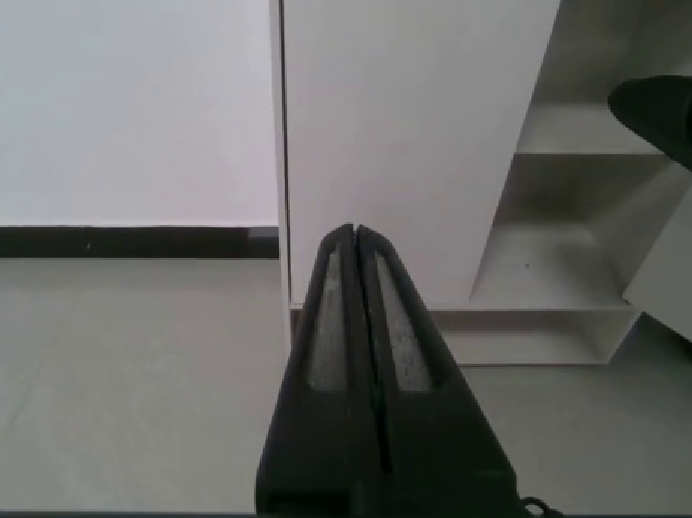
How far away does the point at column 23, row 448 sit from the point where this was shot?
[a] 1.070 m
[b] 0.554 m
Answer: b
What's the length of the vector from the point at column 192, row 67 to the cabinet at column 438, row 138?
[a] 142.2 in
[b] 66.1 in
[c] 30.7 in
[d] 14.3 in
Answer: d
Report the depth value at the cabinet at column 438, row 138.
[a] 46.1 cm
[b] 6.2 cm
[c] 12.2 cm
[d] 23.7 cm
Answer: a
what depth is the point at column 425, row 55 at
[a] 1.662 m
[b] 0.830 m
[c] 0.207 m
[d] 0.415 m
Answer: d
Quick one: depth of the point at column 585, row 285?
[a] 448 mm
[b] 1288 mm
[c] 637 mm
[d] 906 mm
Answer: c
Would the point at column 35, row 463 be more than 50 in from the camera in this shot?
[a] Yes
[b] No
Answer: b
